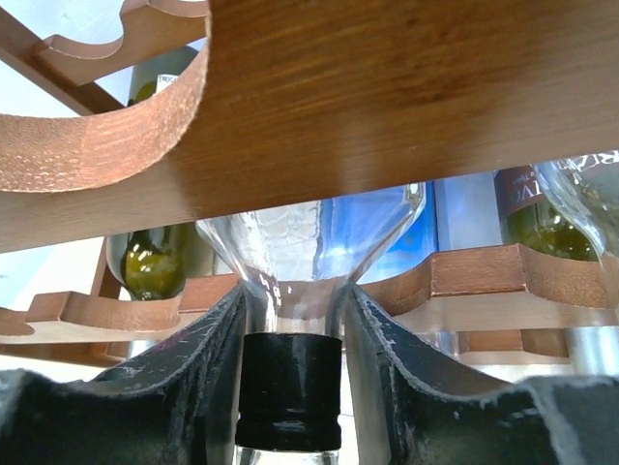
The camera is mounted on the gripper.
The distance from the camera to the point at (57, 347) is 30.3cm.
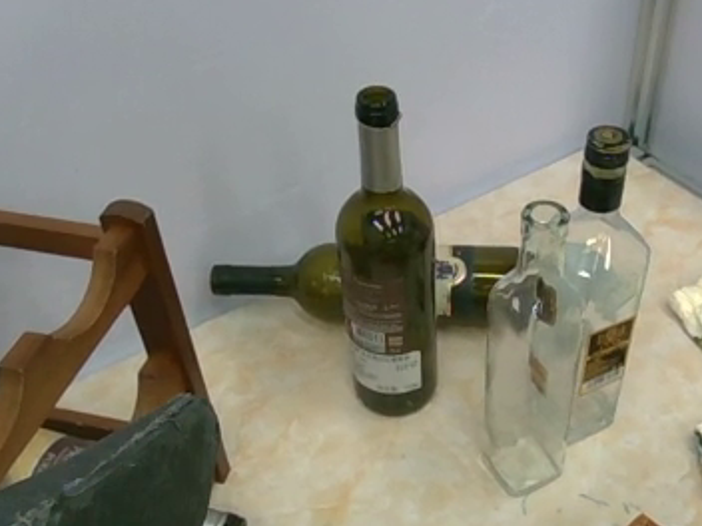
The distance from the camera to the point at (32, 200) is 71.9cm.
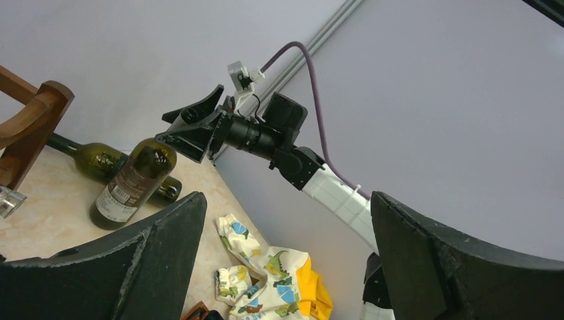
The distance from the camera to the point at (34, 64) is 46.3cm.
